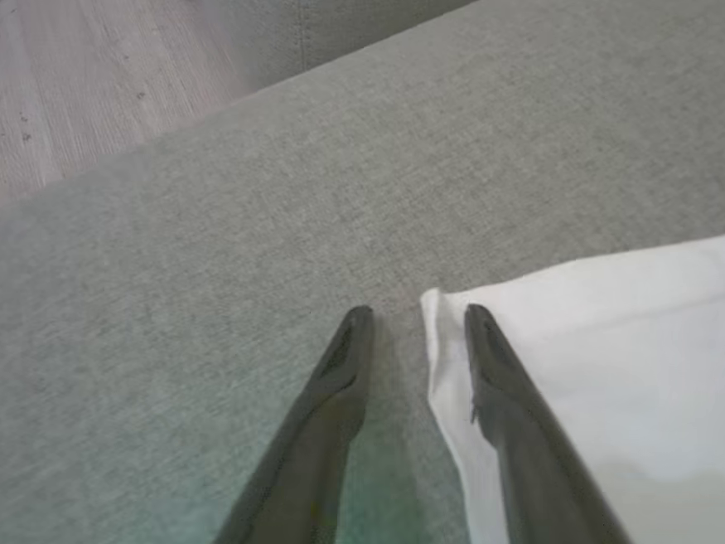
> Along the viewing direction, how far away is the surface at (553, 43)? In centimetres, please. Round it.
14 centimetres.
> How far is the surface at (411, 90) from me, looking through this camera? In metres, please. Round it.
0.13 metres.
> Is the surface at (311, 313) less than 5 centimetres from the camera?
No.
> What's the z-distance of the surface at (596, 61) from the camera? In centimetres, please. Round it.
13 centimetres.
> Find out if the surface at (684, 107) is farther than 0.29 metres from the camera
No.
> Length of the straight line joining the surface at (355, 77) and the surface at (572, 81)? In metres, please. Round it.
0.07 metres.
